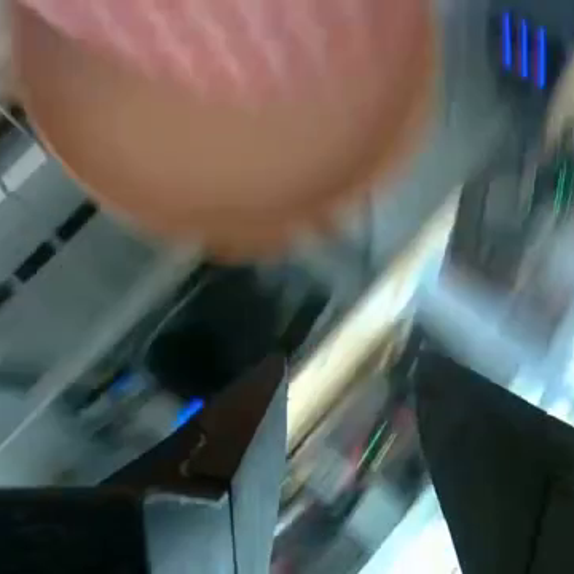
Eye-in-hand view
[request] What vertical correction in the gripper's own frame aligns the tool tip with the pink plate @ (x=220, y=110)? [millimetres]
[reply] 47mm up.
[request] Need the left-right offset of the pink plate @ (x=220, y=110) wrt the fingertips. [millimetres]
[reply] 54mm to the left.
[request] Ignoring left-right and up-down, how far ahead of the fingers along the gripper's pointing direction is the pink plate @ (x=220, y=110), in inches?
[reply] Approximately 6.0in.
